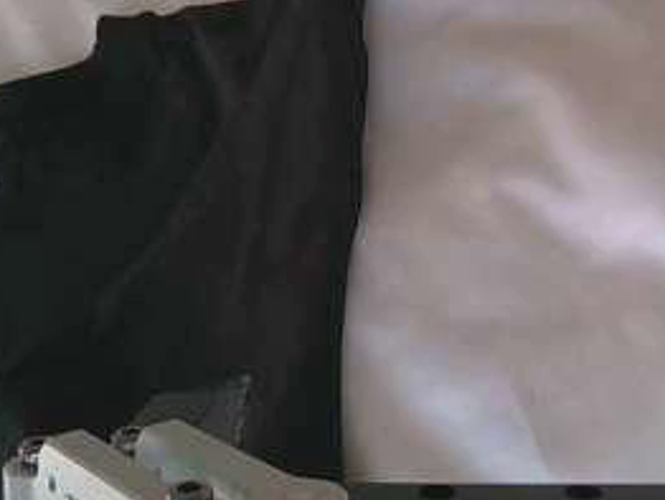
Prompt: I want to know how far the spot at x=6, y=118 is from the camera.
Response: 49.4 centimetres

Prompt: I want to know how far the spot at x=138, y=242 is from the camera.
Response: 39.5 centimetres

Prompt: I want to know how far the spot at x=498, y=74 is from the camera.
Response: 33.6 centimetres

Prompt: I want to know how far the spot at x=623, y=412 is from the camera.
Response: 24.0 centimetres

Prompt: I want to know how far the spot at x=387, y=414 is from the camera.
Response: 28.3 centimetres

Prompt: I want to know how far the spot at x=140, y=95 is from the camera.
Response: 45.0 centimetres

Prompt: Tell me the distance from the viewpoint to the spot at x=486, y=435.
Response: 26.1 centimetres

